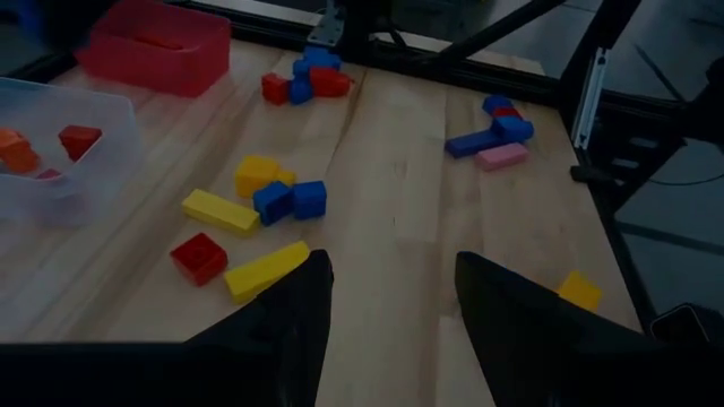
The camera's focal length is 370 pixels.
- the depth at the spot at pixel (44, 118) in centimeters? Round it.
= 39
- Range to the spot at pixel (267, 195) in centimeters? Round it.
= 35
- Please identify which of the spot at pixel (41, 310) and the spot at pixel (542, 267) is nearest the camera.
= spot at pixel (41, 310)
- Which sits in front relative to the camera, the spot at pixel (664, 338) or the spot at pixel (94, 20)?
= spot at pixel (94, 20)
